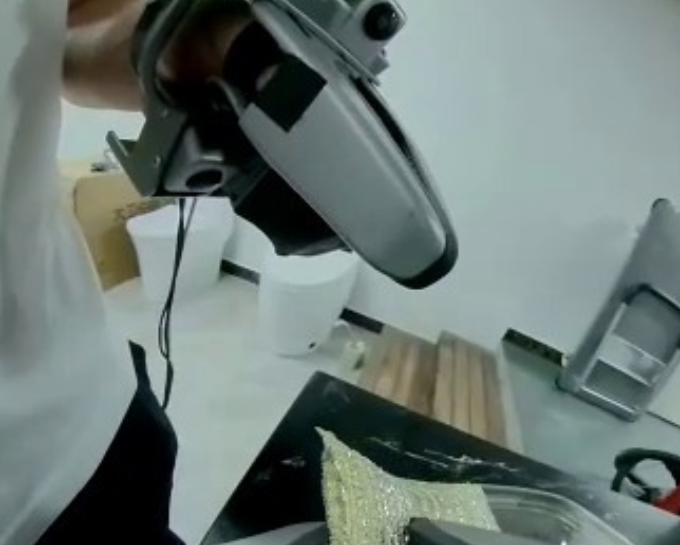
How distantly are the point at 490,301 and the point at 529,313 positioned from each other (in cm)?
23.3

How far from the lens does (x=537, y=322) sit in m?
1.585

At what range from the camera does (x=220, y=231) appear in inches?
76.07

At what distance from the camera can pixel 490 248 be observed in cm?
160.3

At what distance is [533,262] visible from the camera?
1.530 m

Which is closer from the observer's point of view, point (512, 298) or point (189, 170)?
point (189, 170)

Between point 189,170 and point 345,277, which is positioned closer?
point 189,170

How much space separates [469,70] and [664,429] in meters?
2.405

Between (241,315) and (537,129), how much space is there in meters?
1.813

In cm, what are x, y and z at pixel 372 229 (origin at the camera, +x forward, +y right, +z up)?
(9.4, 0.9, 1.3)

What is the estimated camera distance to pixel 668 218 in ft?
3.556

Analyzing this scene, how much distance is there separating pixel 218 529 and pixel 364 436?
93 millimetres

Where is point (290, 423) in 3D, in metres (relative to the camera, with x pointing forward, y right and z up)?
(0.164, -0.030, -0.082)

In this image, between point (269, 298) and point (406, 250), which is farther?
point (269, 298)

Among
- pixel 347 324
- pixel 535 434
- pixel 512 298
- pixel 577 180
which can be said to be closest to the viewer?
pixel 535 434

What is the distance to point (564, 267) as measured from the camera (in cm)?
146.5

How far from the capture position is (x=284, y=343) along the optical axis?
1.511m

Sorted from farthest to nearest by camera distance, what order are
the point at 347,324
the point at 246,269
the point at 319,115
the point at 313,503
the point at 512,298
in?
the point at 246,269
the point at 347,324
the point at 512,298
the point at 313,503
the point at 319,115

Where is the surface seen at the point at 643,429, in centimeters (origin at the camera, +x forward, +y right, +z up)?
(120.3, 176.9, -81.2)

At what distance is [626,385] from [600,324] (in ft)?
1.400

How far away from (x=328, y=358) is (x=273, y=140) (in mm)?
1558

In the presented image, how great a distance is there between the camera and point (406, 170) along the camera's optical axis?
0.091 metres

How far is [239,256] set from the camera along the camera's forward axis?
2119mm
